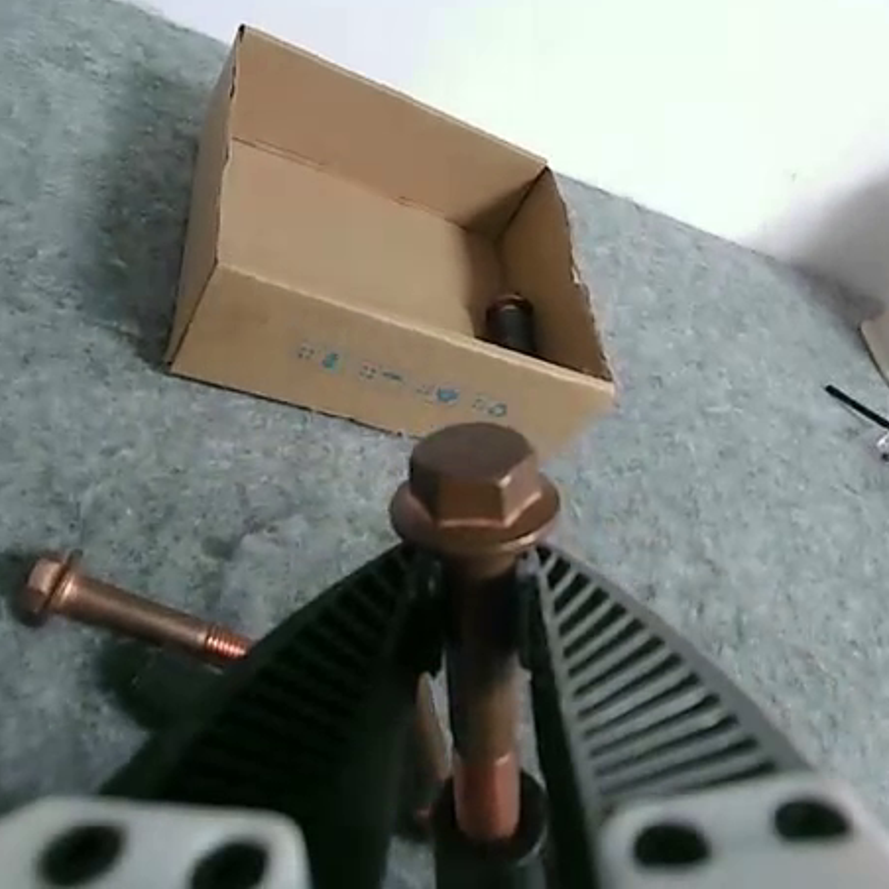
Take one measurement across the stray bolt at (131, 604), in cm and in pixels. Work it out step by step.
True size ≈ 4.8 cm
Opposite edges: (27, 579), (218, 625)
Size in the image = √((218 − 27)² + (625 − 579)²) = 196 px
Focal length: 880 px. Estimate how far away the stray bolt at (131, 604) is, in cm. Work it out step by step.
Distance from the camera = focal length × true size / size in the image = 880 × 4.8 / 196 = 21.6 cm
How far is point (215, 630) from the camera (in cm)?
23.7
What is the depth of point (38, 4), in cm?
37.8
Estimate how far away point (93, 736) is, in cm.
21.3
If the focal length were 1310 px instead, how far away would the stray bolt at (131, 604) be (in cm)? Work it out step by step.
Distance from the camera = focal length × true size / size in the image = 1310 × 4.8 / 196 = 32.1 cm
